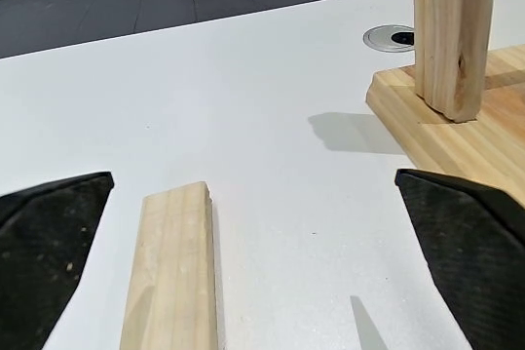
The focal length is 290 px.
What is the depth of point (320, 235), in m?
0.17
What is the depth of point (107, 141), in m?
0.25
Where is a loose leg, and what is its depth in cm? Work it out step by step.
Position in the image: (168, 297)
Edges: (129, 288), (221, 288)
Span in the image = 221 - 129 = 92 px
True span ~ 4.4 cm
Distance from the camera = focal length * true span / span in the image = 290 * 4.4 / 92 = 13.9 cm
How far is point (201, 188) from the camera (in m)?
0.17
